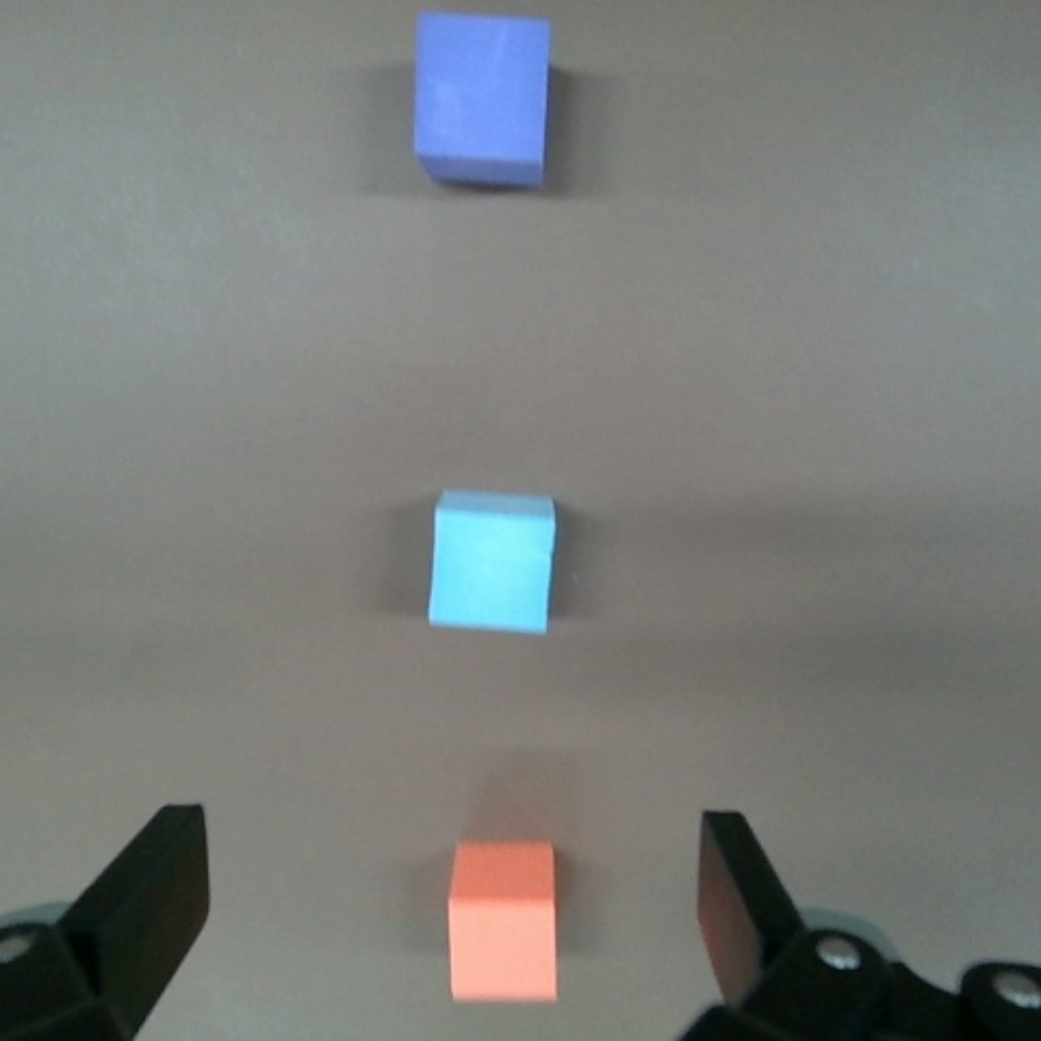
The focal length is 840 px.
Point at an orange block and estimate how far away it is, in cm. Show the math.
Position in the image: (506, 922)
Edge pixels: (447, 921), (556, 921)
Size in pixels = 556 − 447 = 109 px
Physical size ≈ 6.2 cm
Distance = focal length × physical size / size in pixels = 840 × 6.2 / 109 = 47.8 cm
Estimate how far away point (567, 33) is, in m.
0.43
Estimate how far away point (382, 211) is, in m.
0.45
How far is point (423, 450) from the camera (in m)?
0.47
